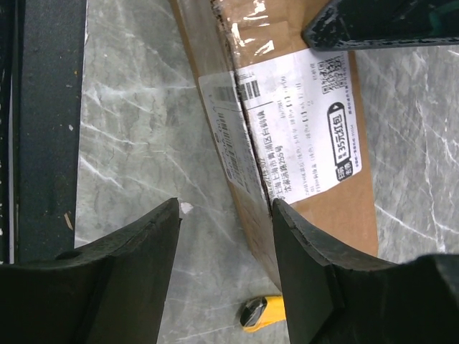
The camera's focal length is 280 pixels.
Work out how far the gripper fingertips are from the yellow utility knife.

approx 14.7 cm

What is the current distance between the fingertips and the cardboard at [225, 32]?

8.3 cm from the fingertips.

